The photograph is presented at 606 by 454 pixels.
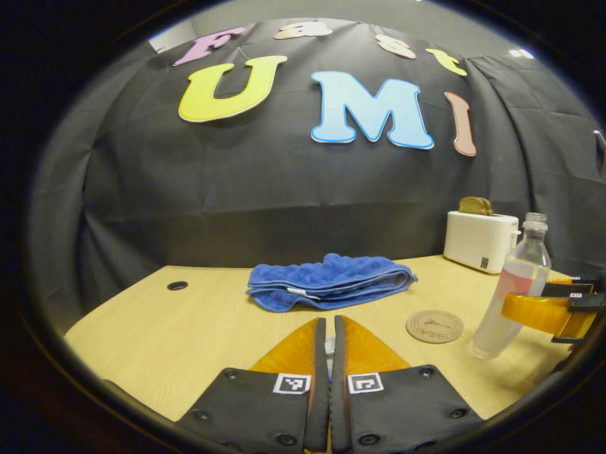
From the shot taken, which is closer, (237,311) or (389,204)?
(237,311)

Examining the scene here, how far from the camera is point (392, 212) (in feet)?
1.704

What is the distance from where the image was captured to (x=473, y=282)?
330 millimetres

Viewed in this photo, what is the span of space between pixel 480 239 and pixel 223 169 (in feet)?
2.328

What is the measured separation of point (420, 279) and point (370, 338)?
39.7 centimetres

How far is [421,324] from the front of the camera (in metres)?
0.238

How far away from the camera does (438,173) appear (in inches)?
19.36

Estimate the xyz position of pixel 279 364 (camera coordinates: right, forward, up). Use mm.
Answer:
(-14, 78, -77)

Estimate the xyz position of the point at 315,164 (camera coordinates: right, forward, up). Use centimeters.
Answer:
(3.0, 50.5, 18.5)

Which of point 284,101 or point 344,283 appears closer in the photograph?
point 344,283

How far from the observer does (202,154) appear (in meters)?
0.487

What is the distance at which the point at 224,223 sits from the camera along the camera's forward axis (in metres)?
0.521

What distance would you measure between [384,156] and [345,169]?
12.2cm

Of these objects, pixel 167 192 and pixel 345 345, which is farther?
pixel 167 192

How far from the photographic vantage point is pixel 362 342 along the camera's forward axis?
97mm

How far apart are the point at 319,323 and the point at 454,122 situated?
784 millimetres

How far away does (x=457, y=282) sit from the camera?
0.350 meters

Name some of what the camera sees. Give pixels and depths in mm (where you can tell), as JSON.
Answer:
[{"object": "bottle", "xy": [513, 291]}, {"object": "round cork coaster", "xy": [435, 326], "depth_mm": 222}, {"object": "lid", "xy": [331, 345], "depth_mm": 99}, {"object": "folded blue towel", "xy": [329, 287], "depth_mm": 356}]
